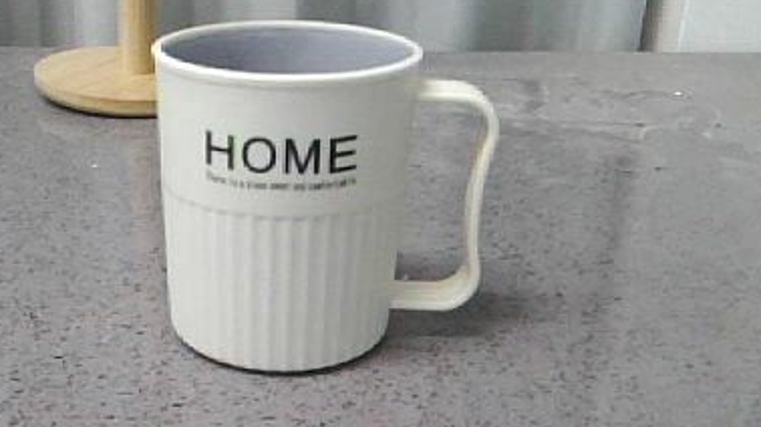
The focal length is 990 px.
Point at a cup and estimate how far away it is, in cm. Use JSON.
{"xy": [288, 196], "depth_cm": 28.9}
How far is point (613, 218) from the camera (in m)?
0.451
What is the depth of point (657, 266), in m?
0.402
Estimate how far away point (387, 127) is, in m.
0.291
